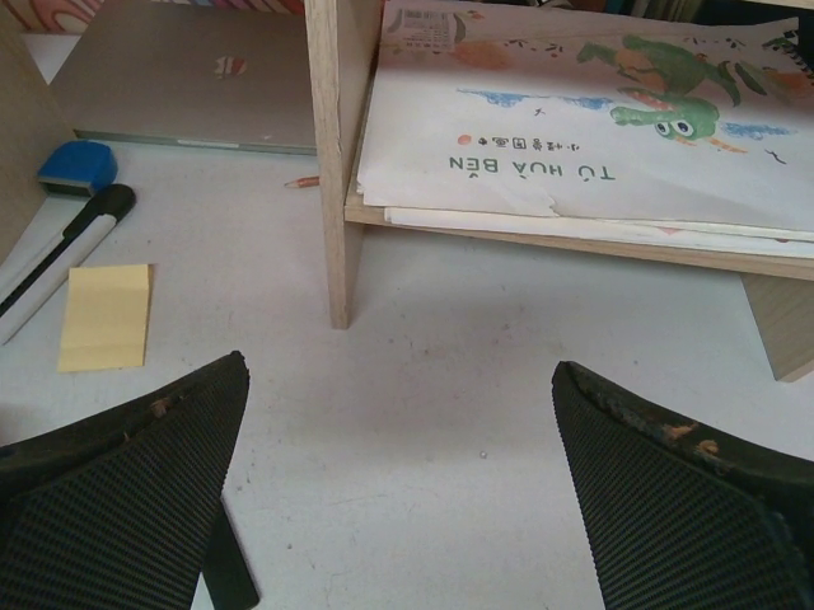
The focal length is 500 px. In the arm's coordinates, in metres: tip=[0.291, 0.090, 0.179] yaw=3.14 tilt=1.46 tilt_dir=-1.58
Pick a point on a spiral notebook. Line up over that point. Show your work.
Spiral notebook: pixel (513, 111)
Going straight down, the gripper lands at: (382, 503)
Error right in the image: about 0.062 m
Error up in the image: about 0.177 m
Image right, in the arm's axes = (cos(yaw), sin(yaw)) = (cos(3.14), sin(3.14)) = (-1.000, 0.002)
Image up, in the arm's axes = (-sin(yaw), cos(yaw)) = (-0.002, -1.000)
Move = error right * image right + error up * image up = 0.062 * (-1.000, 0.002) + 0.177 * (-0.002, -1.000) = (-0.062, -0.177) m
Goal = tip + move = (0.291, 0.090) + (-0.062, -0.177) = (0.229, -0.087) m
Distance to move = sqrt((-0.062)^2 + (-0.177)^2) = 0.188 m
Lined up before the move (within 0.02 m)? 0.188 >= 0.02, so no
